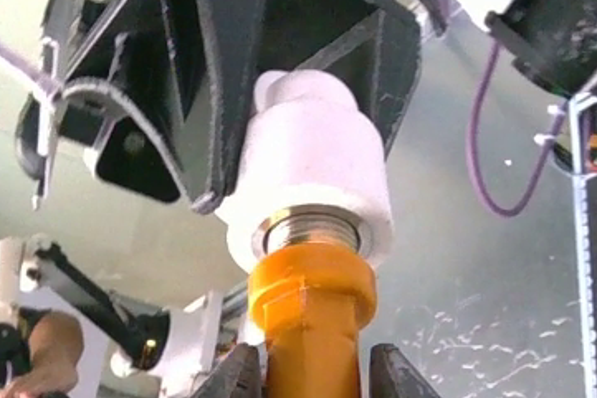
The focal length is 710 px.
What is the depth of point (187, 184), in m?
0.173
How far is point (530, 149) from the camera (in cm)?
63.9
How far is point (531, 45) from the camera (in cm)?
46.4
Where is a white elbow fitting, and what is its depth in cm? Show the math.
Pixel: (315, 151)
Endpoints: (241, 171), (384, 167)
Size in the image = √((384 - 241)² + (171 - 167)²) = 143 px
Physical size ≈ 3.3 cm
Depth = focal length × physical size / size in the image = 710 × 3.3 / 143 = 16.4 cm
